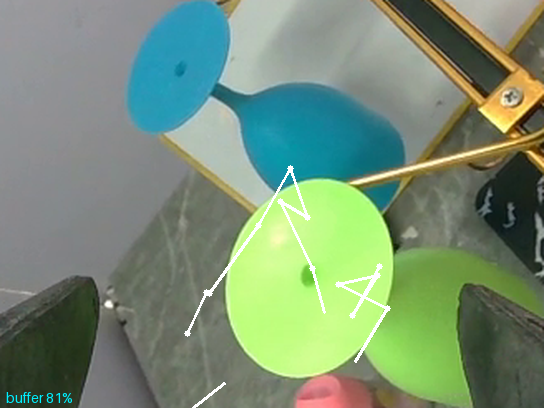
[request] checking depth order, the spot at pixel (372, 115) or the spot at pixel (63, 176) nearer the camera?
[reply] spot at pixel (372, 115)
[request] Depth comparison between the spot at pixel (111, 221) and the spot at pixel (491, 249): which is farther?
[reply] spot at pixel (111, 221)
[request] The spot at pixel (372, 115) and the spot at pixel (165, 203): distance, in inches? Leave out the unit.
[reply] 16.2
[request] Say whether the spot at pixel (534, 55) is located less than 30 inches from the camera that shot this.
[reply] yes
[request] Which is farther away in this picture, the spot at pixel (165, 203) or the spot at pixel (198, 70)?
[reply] spot at pixel (165, 203)
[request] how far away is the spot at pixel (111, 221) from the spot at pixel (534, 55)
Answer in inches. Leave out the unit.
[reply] 19.0
